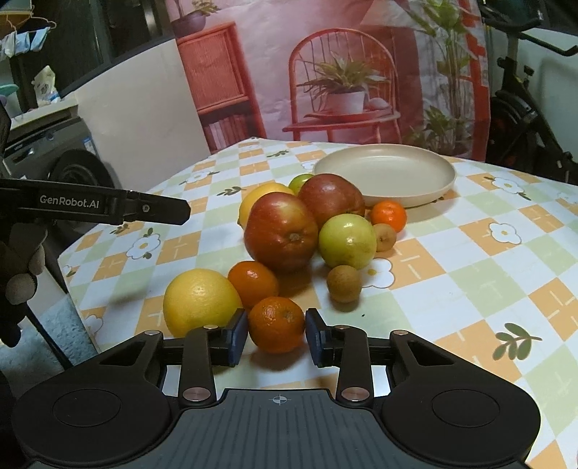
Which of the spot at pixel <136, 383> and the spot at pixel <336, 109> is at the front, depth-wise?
That would be the spot at pixel <136, 383>.

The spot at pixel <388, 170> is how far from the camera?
Approximately 35.6 cm.

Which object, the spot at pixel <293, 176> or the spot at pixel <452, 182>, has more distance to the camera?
The spot at pixel <293, 176> is further away.

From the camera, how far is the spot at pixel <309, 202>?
It's about 23.5 cm away.

